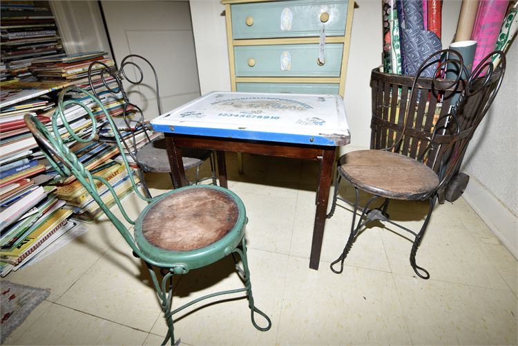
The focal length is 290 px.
Query: What's the roll of fabric at (456, 68)'s width?
[A] 1.6 inches [B] 3.1 inches [C] 0.8 inches [D] 6.1 inches
Result: [B]
Query: What's the span of the green chair twisted legs along its longest direction?
[A] 5.5 inches [B] 12.1 inches [C] 2.5 inches [D] 26.4 inches
Result: [D]
Query: What's the distance between the book cover at (81, 189) and the green chair twisted legs at (161, 220)?
[A] 23.8 inches [B] 104.4 inches [C] 49.9 inches
Result: [A]
Query: So how long's the book cover at (81, 189)?
[A] 10.3 inches [B] 5.3 inches [C] 38.1 inches [D] 19.8 inches
Result: [A]
